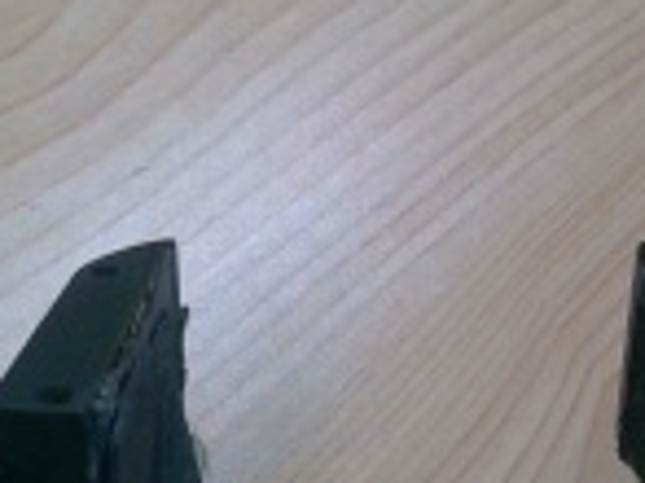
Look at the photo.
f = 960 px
Question: Using depth, how far is the point at (120, 94) from the point at (401, 270)?
1. 61 millimetres
2. 32 millimetres
Answer: 1

Question: Using depth, how far is the point at (32, 454) from the point at (120, 371)? Roughly is fine.
Answer: 10 millimetres

Question: Using depth, how far is the point at (28, 397) from the point at (313, 76)?
1. 578 millimetres
2. 213 millimetres
3. 130 millimetres
4. 351 millimetres
Answer: 3

Question: Please identify which of the point at (28, 397) and the point at (388, 94) is nearest the camera.
1. the point at (28, 397)
2. the point at (388, 94)
Answer: 1

